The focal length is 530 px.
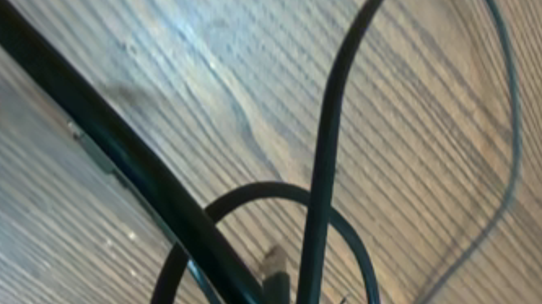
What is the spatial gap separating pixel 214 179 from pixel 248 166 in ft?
0.059

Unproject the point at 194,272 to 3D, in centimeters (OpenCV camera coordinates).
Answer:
(-3.8, 6.0, 26.7)

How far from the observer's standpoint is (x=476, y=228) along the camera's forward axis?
0.340 meters

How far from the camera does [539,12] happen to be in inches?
12.25

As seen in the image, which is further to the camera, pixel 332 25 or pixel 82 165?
pixel 332 25

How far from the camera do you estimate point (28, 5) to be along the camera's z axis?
0.212 meters

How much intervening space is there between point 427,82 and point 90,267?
19.9cm

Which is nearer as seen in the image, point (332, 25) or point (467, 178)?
point (332, 25)

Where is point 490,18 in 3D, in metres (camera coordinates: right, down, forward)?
(0.128, -0.078, 0.298)

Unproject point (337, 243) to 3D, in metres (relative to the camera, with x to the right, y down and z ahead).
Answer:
(0.039, 0.052, 0.299)

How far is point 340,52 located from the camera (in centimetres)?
26.0

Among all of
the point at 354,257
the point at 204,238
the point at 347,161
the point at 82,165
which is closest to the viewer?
the point at 204,238

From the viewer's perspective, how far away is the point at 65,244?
0.242 m

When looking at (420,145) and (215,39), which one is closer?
(215,39)

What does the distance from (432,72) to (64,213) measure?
0.663ft

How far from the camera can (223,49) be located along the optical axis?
0.245m

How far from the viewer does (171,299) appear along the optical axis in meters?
0.261

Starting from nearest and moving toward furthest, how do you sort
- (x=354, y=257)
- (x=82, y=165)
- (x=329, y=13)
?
1. (x=82, y=165)
2. (x=329, y=13)
3. (x=354, y=257)

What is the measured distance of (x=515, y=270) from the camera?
1.208 feet

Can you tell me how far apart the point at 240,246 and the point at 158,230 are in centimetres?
4.3

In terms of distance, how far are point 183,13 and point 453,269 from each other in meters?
0.237

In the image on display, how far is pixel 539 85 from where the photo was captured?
0.328m

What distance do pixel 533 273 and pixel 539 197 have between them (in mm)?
63
